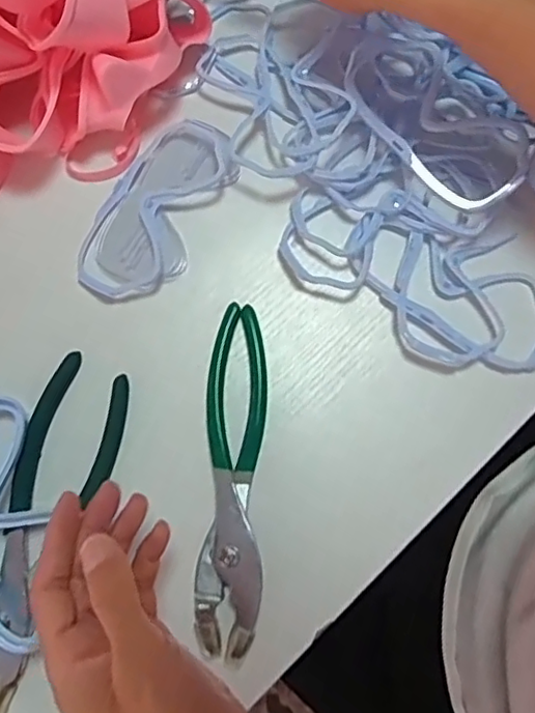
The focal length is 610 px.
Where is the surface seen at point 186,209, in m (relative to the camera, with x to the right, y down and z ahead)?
(-0.063, -0.119, 0.454)

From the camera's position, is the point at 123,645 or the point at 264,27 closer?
the point at 123,645

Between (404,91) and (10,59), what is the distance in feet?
1.026

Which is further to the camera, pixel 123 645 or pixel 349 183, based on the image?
pixel 349 183

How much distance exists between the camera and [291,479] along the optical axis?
1.477 ft

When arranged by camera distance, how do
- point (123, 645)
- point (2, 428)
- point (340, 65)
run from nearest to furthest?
point (123, 645) < point (2, 428) < point (340, 65)

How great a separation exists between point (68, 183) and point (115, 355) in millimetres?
151

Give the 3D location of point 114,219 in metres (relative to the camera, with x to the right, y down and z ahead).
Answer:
(-0.116, -0.109, 0.443)

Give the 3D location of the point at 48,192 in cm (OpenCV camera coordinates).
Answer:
(-17.8, -13.8, 46.6)

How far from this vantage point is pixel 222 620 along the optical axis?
412 mm

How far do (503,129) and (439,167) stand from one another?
5.2 cm

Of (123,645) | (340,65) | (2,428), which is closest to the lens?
(123,645)

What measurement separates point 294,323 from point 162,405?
109 mm

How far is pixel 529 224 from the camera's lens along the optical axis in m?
0.457

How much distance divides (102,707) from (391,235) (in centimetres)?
32.4

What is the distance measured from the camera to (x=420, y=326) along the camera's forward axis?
43.9 centimetres

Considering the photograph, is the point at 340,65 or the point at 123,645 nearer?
the point at 123,645

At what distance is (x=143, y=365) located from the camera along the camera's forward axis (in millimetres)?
447

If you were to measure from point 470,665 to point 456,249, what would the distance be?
27.5 centimetres

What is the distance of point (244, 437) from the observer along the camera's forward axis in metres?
0.427

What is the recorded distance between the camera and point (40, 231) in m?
0.468

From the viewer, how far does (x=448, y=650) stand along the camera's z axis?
0.503 metres

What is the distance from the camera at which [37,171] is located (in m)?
0.459
